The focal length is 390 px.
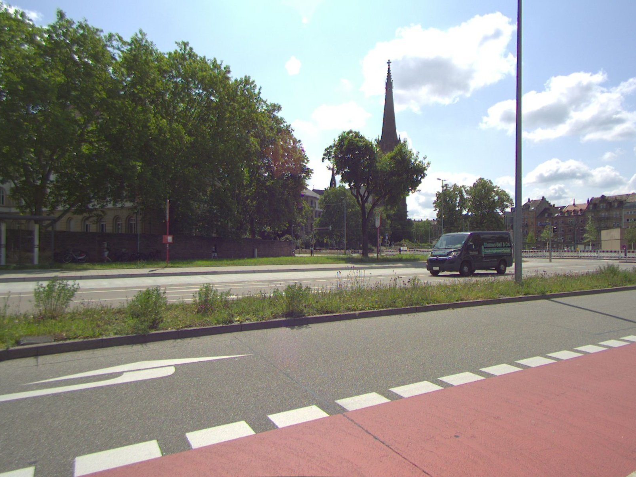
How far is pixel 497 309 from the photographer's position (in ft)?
28.7

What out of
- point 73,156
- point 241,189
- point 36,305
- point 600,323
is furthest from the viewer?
point 241,189

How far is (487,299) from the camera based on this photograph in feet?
31.9

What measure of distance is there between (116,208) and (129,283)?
39.8 meters

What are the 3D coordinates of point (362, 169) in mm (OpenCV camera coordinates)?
(3798, -5677, 33832)

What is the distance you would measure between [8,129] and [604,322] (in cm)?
2580

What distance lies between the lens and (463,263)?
64.3 feet

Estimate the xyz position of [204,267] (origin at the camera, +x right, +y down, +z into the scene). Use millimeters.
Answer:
(-5823, 1436, 19706)

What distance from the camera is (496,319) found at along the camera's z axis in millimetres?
7668

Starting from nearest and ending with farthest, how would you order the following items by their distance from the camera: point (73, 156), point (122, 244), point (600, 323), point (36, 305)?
point (36, 305)
point (600, 323)
point (73, 156)
point (122, 244)

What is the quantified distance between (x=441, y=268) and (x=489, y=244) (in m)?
2.68

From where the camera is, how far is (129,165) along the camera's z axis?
2548 cm

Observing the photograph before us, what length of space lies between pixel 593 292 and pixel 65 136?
2566 cm

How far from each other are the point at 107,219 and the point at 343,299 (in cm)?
5023

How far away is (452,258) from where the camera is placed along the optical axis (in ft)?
64.6

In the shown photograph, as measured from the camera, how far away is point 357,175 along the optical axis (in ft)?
110

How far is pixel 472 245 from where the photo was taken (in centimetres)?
1996

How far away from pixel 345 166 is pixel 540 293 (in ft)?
79.5

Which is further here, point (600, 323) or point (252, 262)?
point (252, 262)

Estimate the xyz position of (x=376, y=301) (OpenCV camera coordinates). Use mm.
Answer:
(1230, 1291, 8342)

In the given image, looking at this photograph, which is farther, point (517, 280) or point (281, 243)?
point (281, 243)

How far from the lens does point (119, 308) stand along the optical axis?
703 cm

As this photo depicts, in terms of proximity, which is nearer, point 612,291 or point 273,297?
point 273,297
